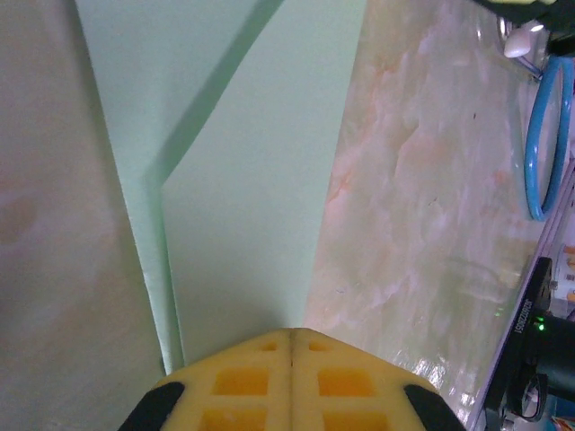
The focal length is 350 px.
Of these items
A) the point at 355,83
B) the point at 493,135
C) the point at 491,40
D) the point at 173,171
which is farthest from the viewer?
the point at 493,135

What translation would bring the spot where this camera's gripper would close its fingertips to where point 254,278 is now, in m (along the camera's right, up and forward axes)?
(-0.009, 0.014, -0.009)

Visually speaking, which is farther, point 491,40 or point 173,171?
point 491,40

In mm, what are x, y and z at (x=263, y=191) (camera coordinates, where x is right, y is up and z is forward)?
(-6, 6, 86)

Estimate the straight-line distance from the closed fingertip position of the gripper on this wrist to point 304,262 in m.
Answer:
0.017

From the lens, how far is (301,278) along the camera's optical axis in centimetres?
9.9

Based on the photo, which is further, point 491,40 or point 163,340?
point 491,40

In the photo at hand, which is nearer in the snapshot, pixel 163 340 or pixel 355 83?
pixel 163 340

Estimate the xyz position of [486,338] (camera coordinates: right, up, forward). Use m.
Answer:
(0.147, -0.091, 0.258)

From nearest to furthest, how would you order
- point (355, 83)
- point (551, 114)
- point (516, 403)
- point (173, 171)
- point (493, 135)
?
point (173, 171), point (355, 83), point (493, 135), point (516, 403), point (551, 114)

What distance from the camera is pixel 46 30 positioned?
0.172 feet

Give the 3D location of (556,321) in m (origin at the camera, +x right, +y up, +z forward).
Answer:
(0.247, -0.098, 0.320)

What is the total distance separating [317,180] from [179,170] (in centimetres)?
4.2

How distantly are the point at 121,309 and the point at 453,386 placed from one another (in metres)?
0.218

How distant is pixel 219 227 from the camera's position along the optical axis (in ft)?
0.254

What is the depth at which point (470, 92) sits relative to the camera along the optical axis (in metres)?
0.181

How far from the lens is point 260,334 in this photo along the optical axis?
0.091 metres

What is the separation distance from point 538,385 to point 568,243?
26.8cm

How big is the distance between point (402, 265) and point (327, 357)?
0.083m

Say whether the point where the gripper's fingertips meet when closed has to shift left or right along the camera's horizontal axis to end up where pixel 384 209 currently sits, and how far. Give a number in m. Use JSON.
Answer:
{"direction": "right", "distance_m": 0.035}

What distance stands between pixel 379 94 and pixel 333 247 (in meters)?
0.055

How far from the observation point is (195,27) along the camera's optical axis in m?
0.069

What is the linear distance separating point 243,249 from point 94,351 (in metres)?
0.036

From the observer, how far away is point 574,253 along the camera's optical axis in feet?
1.498

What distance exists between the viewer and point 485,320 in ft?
0.822

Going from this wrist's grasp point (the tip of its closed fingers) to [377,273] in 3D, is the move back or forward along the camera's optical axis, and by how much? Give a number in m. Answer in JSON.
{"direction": "forward", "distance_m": 0.037}

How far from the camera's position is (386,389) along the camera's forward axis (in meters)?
0.062
